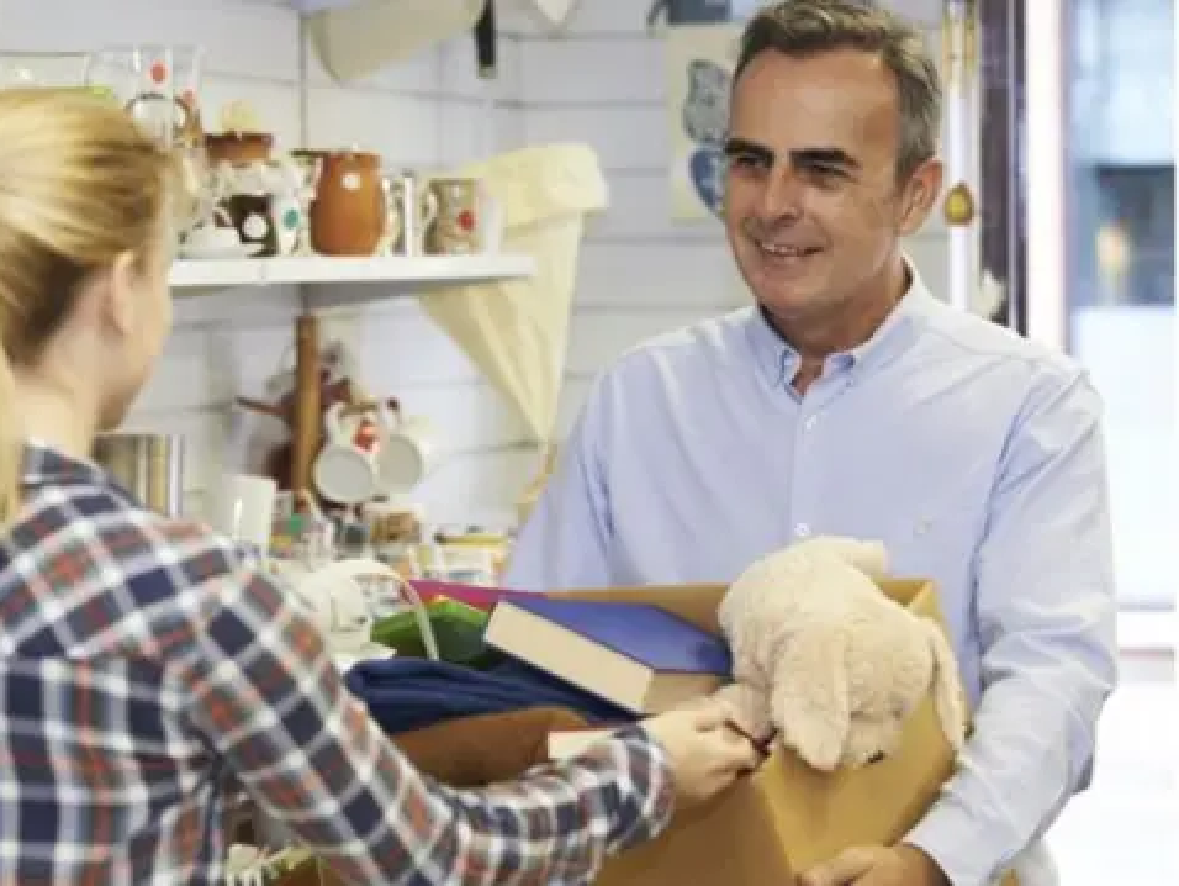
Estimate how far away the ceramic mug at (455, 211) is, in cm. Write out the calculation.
Opposite edges: (452, 177), (452, 254)
Actual size ≈ 11.0 cm
Size in pixels = 254 - 177 = 77 px
Focal length ≈ 2720 px
Depth = focal length * actual size / size in pixels = 2720 * 11.0 / 77 = 388.6 cm
